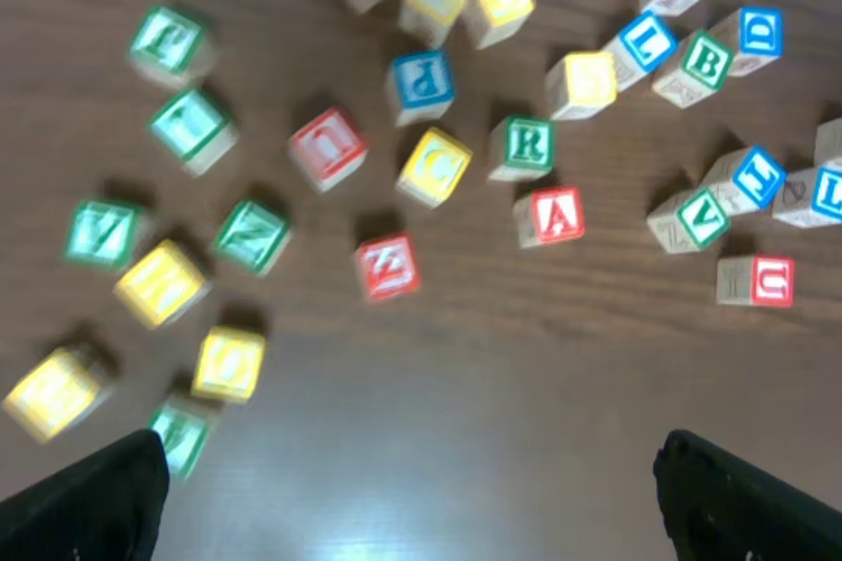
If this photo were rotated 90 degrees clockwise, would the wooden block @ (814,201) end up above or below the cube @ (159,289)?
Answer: below
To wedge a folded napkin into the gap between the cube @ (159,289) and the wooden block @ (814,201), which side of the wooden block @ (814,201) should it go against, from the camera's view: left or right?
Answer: left
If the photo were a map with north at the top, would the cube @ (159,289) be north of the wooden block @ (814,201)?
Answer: no
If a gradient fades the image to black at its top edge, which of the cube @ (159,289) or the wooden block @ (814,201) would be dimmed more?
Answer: the wooden block
